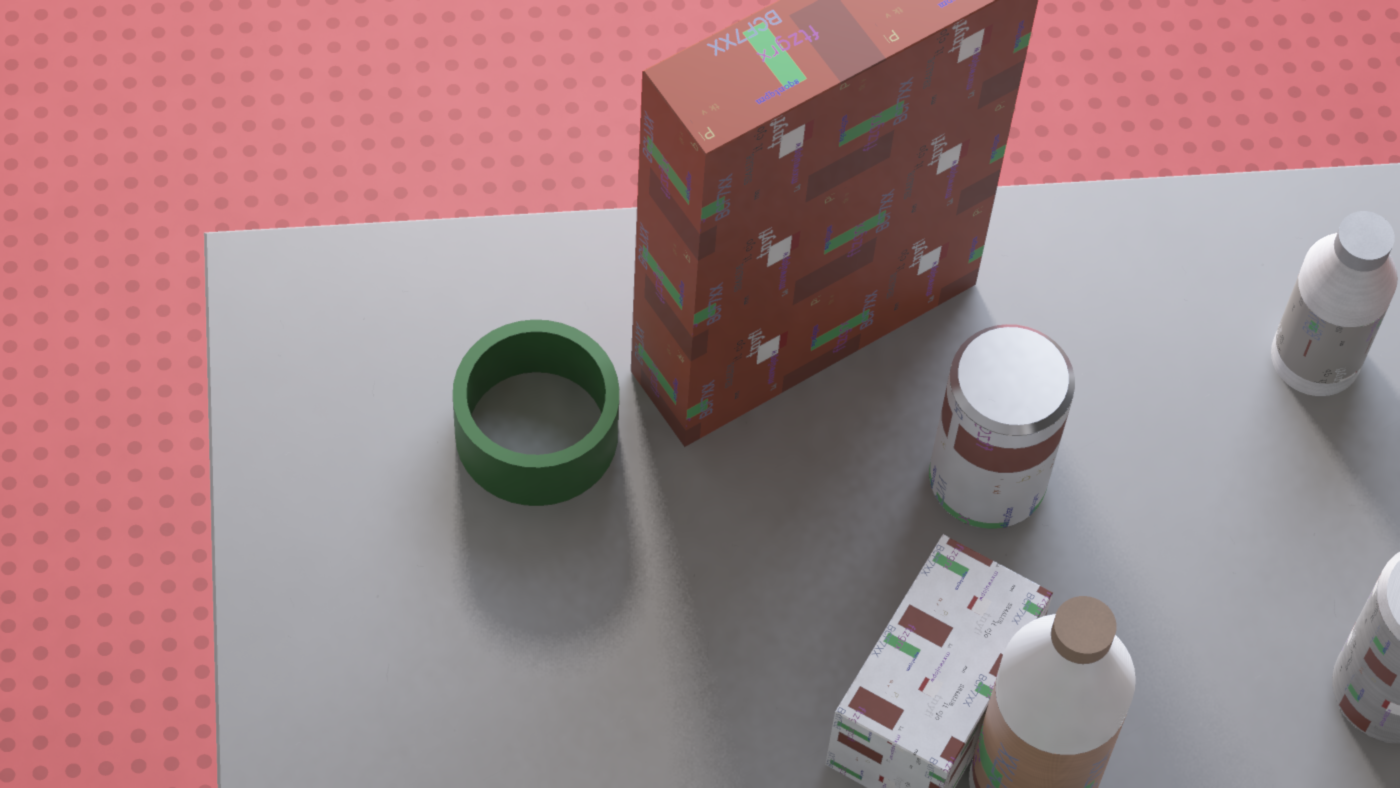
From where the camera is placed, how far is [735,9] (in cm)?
278.5

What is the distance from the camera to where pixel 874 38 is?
1.641 m

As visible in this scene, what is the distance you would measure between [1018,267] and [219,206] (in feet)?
3.060

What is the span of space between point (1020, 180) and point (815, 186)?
1035 millimetres

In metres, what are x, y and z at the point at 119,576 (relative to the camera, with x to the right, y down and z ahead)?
(-0.435, 0.137, 2.528)

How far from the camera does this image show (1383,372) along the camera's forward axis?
191.8 centimetres

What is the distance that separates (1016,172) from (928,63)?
3.495 ft

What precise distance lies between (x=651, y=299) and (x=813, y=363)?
0.434ft

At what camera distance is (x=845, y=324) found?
1.870 m

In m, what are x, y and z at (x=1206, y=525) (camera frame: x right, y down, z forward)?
(0.280, 0.073, 1.869)

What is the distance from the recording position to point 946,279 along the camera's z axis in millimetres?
1903

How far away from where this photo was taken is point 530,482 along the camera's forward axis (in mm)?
1834

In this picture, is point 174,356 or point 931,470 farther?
point 174,356

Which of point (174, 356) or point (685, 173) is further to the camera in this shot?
point (174, 356)

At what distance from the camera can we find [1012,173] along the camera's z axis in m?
2.721

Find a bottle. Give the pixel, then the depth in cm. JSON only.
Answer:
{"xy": [1336, 306], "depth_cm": 182.5}

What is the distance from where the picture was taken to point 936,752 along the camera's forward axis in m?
1.720

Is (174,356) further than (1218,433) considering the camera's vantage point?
Yes
